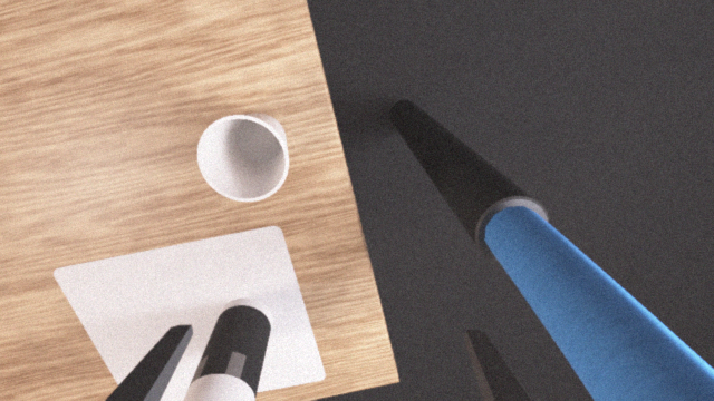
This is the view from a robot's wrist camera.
Input: The gripper needs to line up with the spot at pixel (119, 254); what side-to-side move does that take (inches)?
Output: 11.0 in to the left
Input: The gripper needs to line up with the bottle; what side-to-side move does that take (inches)?
Output: 4.8 in to the left
Input: The gripper needs to line up with the cup; what side-to-side move does that take (inches)?
Output: 4.5 in to the left
Input: The gripper needs to line up with the spot at pixel (252, 198); what side-to-side move does that take (inches)?
Output: 3.5 in to the left
Input: The gripper needs to line up with the spot at pixel (224, 251); what side-to-side move does that take (inches)?
Output: 6.0 in to the left
Input: To point directly at the bottle, which way does the arm need to shift in the wrist camera view, upward or downward?
Output: down
Input: The cup: how far in front of the fingers, along the direction the hand points (inches)?
Output: 12.5 in
